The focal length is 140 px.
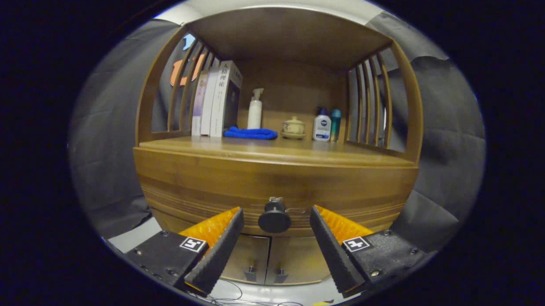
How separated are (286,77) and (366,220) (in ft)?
1.933

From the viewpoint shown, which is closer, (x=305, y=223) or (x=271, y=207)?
(x=271, y=207)

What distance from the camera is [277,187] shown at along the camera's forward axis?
0.182 metres

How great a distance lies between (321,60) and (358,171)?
0.519 metres

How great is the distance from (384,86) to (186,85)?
1.775 feet

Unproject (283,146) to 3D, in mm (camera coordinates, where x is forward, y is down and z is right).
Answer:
(278, -15, 22)

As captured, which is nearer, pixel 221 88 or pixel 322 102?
pixel 221 88

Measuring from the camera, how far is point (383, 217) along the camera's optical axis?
0.611ft

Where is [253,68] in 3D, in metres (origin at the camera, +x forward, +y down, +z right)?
(0.478, -0.402, -0.083)

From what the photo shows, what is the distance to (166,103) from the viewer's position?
74.8 centimetres

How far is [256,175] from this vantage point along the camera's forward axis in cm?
18.0

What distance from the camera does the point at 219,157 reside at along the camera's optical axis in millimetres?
180

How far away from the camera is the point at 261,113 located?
0.489 m

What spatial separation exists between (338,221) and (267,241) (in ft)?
0.482

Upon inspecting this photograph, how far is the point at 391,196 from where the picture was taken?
180mm

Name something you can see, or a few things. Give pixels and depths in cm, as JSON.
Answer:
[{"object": "round dark knob", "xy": [274, 219], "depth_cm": 14.1}, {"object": "countertop", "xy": [274, 152], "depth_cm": 20.2}, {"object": "white-and-blue bottle", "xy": [322, 125], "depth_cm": 47.5}, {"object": "white pump bottle", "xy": [256, 109], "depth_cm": 47.2}, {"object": "folded blue cloth", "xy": [250, 133], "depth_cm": 38.8}, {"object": "small lidded pot", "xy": [293, 126], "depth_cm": 44.7}]

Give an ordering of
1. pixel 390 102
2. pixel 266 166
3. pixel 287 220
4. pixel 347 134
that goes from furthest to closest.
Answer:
pixel 347 134, pixel 390 102, pixel 266 166, pixel 287 220

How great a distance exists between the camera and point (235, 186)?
184mm
